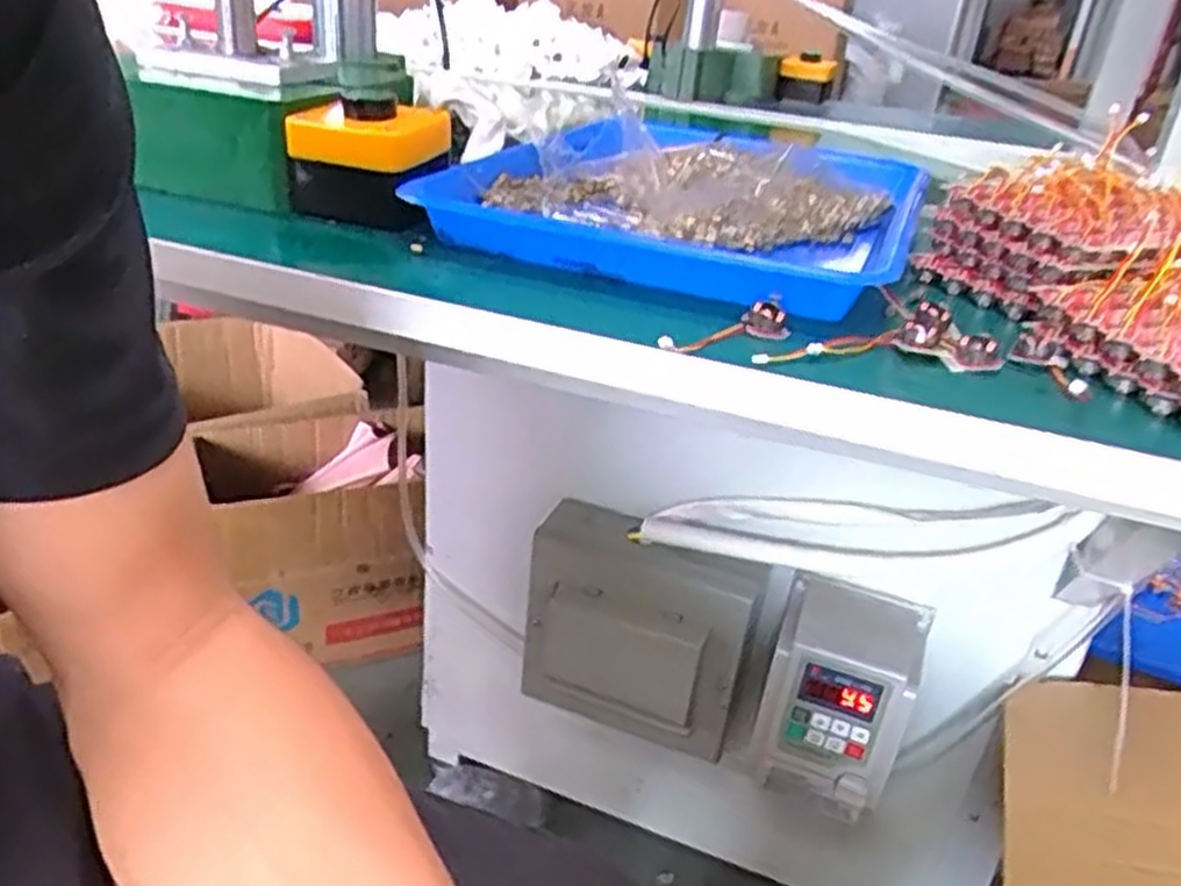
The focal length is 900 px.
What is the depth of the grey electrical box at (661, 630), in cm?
78.3
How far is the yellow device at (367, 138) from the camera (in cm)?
49.4
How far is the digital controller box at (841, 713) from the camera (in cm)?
73.4
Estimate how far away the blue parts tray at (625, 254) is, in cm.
55.8
